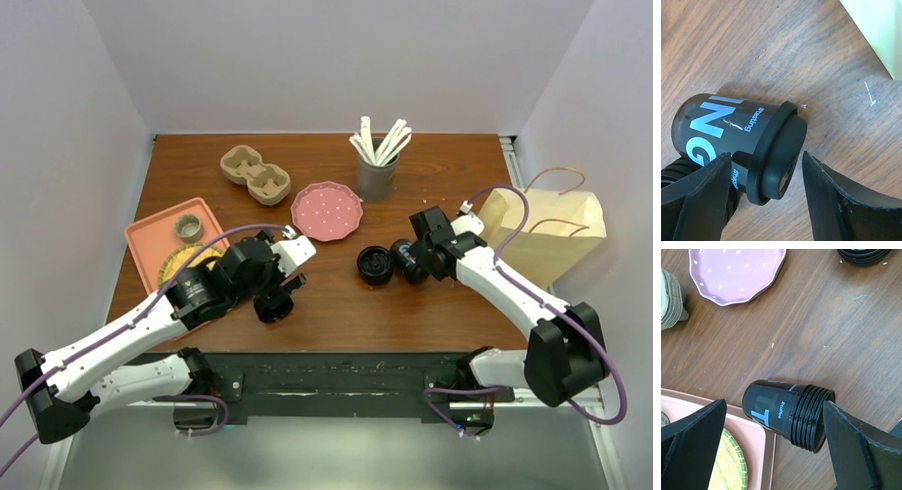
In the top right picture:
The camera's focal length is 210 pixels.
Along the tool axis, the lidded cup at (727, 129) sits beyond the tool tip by 2.2 cm.
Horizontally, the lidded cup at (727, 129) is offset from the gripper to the left.
